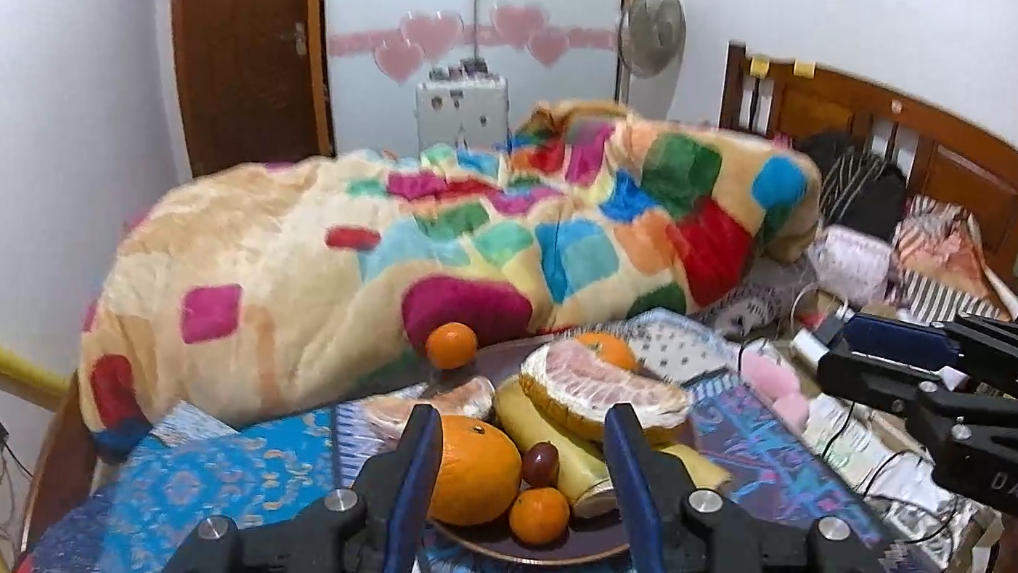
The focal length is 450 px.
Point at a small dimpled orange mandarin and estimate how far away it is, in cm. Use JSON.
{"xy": [452, 343], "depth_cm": 32.6}
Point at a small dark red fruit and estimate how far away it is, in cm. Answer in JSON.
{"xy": [542, 462], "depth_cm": 22.8}
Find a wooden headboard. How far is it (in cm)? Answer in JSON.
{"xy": [796, 101], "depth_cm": 118.9}
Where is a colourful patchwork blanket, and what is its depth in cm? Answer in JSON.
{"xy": [267, 291], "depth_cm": 49.5}
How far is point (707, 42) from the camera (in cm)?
151.4
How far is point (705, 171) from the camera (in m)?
0.663
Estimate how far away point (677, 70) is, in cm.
174.0
